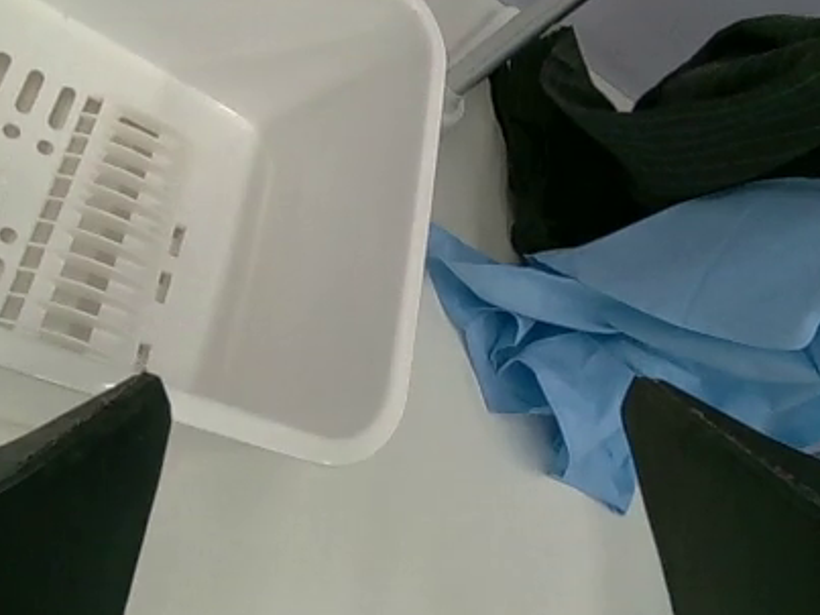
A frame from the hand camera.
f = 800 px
- If this picture were projected onto a translucent screen, which side would the crumpled light blue shirt at (774, 284) be on for someone watching from behind it: right or left?
- left
- Hit the crumpled light blue shirt at (774, 284) from its left side, as seen in the image: would it move toward the picture's middle?
- no
